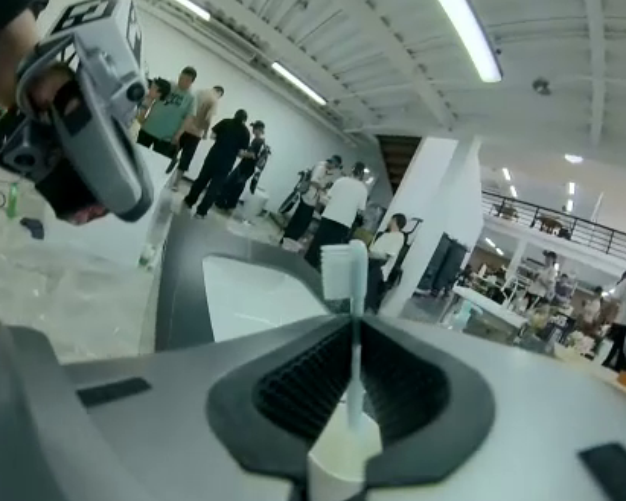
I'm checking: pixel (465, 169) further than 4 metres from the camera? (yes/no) No.
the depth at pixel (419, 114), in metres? 2.767
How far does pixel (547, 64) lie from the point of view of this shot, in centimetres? 82.7
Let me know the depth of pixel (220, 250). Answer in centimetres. 65.7
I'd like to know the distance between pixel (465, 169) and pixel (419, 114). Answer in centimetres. 124.2
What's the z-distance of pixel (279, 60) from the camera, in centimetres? 290.0
